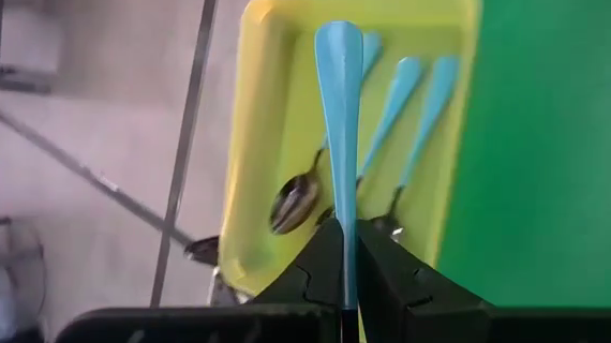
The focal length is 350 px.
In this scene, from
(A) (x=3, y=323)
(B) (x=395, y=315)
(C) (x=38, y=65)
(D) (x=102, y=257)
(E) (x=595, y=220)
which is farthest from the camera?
(A) (x=3, y=323)

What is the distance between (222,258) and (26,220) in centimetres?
302.0

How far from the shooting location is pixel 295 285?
65 mm

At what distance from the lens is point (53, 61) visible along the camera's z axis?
7.405ft

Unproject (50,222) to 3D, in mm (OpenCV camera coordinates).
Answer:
(-1731, 346, 2393)

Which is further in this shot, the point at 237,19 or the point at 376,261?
the point at 237,19

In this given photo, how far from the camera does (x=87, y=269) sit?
218.6cm

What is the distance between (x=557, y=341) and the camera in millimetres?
35

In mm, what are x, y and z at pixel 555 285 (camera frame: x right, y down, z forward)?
(180, 82, 242)

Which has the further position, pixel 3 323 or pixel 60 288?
pixel 3 323

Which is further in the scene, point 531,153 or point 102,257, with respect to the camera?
point 102,257

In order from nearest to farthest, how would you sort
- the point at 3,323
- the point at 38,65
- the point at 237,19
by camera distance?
1. the point at 237,19
2. the point at 38,65
3. the point at 3,323

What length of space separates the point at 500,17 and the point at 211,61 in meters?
1.454

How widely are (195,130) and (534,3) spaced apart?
5.025 feet

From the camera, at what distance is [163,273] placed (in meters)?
1.798

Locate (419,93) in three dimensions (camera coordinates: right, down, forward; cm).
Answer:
(9.4, -6.4, 28.4)

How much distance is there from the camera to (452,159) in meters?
0.261

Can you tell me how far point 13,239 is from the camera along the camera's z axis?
2.725 meters

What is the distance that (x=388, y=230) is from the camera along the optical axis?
0.290m

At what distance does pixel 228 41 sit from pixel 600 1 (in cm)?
144.0

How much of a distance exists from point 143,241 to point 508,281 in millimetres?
1929

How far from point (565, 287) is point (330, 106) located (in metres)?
0.234

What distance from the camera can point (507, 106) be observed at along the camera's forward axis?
252mm
